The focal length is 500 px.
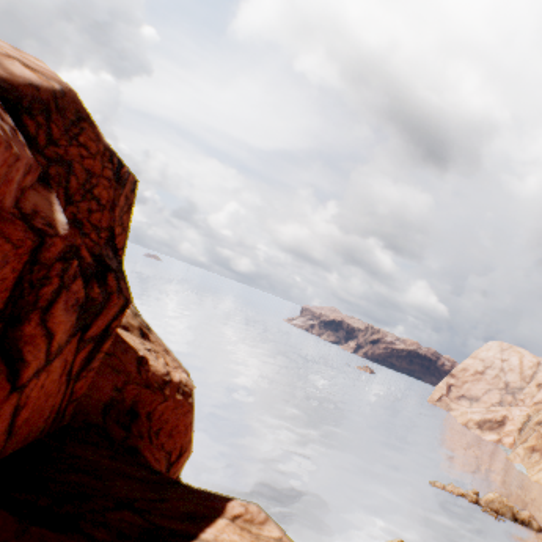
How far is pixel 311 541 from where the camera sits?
44168 mm

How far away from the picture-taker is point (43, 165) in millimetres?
11638

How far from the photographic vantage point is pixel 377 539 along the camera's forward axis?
48.2 meters

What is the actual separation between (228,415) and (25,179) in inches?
2650

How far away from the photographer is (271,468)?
58.3 metres

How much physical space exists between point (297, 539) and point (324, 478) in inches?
683

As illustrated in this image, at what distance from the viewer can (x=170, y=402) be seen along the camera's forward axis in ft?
64.3

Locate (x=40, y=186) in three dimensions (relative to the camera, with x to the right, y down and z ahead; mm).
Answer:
(-4393, -1618, 11046)

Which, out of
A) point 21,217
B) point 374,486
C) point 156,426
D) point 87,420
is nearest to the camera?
point 21,217

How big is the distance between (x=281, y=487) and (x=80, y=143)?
4902cm

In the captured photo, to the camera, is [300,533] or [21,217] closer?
[21,217]

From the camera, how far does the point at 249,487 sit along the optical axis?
169 ft

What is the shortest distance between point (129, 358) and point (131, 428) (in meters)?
2.48

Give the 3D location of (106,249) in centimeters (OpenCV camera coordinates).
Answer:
(-375, -46, 1294)

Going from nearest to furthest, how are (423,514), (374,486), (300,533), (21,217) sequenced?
(21,217), (300,533), (423,514), (374,486)

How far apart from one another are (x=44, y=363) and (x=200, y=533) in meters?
4.46

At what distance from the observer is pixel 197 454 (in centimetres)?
5599

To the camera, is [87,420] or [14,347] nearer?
[14,347]

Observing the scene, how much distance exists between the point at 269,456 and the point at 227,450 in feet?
18.7

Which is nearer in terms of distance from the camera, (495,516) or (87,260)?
(87,260)

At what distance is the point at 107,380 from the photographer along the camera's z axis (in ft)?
57.4

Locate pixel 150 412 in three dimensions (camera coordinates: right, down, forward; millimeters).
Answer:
(-4174, 5218, 19096)

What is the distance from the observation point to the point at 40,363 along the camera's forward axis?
1028cm
